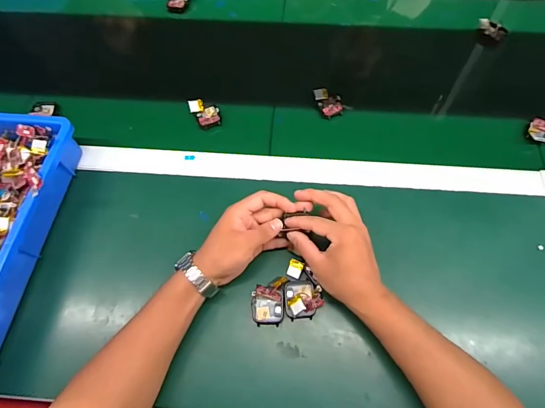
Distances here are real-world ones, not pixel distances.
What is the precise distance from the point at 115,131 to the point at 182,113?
10.4 centimetres

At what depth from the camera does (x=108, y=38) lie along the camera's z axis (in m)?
1.159

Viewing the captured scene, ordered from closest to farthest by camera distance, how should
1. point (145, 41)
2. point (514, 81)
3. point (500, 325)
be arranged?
1. point (500, 325)
2. point (514, 81)
3. point (145, 41)

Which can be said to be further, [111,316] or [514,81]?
[514,81]

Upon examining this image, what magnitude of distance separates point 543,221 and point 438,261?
0.521ft

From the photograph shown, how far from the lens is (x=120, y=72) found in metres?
1.225

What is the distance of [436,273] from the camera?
42.8 cm

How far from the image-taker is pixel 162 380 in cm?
39.1

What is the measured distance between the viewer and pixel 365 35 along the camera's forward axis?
1.094 m

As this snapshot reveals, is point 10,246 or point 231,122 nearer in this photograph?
point 10,246

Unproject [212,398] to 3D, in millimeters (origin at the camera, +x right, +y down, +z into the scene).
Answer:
(-66, 215, 388)

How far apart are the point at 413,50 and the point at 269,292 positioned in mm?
995

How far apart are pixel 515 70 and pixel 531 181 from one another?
38.8 centimetres

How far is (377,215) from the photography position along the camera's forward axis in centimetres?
47.1

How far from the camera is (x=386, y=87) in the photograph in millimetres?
1182

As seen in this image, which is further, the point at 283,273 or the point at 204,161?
the point at 204,161

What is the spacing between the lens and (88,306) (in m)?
0.447

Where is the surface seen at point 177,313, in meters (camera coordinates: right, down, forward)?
(-0.103, 0.119, 0.386)

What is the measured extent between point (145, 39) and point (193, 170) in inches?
35.74

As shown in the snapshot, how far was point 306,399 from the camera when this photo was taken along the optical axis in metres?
0.388

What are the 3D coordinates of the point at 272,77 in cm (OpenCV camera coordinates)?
(0.2, -46.4, 127.3)

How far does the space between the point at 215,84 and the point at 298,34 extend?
0.349 meters

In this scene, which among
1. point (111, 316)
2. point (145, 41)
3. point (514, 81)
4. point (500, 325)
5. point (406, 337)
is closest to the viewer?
point (406, 337)
